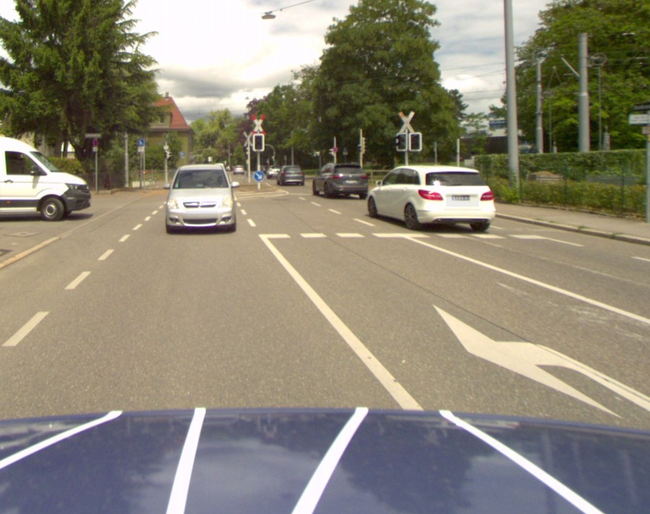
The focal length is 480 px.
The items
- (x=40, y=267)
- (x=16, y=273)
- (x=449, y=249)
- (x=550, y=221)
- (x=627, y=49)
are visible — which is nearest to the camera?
(x=16, y=273)

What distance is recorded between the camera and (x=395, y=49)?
1707 inches

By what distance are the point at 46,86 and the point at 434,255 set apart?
20.8 m

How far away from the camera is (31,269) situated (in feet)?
24.1

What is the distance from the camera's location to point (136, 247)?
31.2 feet

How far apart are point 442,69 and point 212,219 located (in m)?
38.8

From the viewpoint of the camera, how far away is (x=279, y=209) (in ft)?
56.7

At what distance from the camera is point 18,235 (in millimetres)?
10141

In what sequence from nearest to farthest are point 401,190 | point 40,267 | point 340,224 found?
point 40,267 → point 401,190 → point 340,224

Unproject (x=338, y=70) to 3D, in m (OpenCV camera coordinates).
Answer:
(0.95, -16.79, 43.09)

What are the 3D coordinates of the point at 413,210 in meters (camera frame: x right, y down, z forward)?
(1.87, -1.14, 12.03)

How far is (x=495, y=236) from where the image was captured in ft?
39.7

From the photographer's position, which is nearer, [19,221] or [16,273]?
[16,273]

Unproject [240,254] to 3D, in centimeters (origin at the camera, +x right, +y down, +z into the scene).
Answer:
(-164, -3, 900)

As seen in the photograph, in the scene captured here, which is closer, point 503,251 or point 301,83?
point 503,251

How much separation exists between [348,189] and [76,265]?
14.6m

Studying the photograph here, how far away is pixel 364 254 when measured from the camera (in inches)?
372

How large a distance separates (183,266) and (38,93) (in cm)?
1829

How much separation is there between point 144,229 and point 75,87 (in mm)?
13310

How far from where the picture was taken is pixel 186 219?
10.3m

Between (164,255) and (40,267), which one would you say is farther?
(164,255)

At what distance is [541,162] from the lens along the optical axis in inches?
988

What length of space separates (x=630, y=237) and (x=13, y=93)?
2445cm
